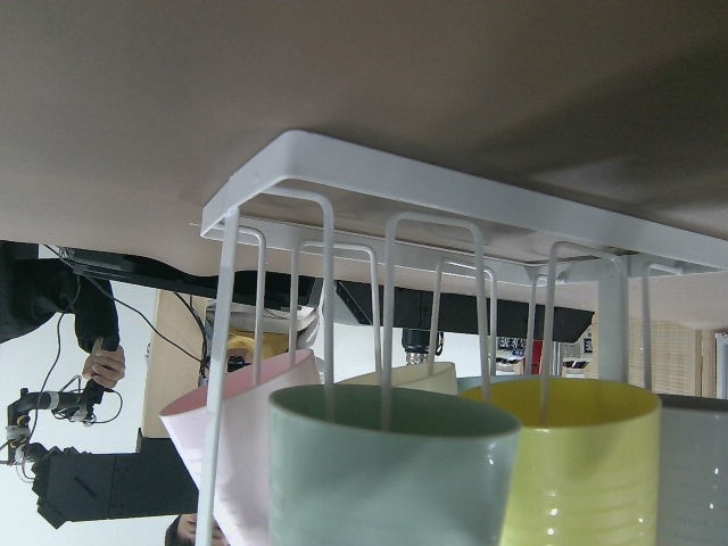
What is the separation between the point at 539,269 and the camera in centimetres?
36.1

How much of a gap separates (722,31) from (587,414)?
166mm

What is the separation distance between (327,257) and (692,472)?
0.157 metres

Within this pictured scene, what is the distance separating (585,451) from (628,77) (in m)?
0.112

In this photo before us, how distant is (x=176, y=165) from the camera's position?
7.79 inches

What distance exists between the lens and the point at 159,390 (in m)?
1.063

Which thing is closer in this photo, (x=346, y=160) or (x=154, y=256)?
(x=346, y=160)

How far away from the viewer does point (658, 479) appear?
0.601 feet

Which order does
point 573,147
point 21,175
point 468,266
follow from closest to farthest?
point 573,147
point 21,175
point 468,266

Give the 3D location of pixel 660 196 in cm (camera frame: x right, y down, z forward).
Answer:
(10.6, -2.9, 19.0)

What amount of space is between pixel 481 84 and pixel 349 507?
0.104 meters

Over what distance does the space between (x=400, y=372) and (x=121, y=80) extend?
0.740ft

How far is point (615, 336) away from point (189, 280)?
1.334 ft

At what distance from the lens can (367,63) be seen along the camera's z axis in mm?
112

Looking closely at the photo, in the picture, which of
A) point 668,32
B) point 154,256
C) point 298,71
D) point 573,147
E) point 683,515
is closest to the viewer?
point 668,32

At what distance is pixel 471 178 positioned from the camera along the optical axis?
180mm

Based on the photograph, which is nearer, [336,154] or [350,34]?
[350,34]

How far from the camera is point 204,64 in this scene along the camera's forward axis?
4.65 inches

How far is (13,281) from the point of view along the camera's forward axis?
1342 millimetres

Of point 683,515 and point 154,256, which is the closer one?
point 683,515

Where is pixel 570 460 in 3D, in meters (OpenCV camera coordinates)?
(0.065, 0.058, 0.166)

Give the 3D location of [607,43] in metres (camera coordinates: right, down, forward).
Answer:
(0.045, -0.043, 0.098)

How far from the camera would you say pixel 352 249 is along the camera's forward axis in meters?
0.299
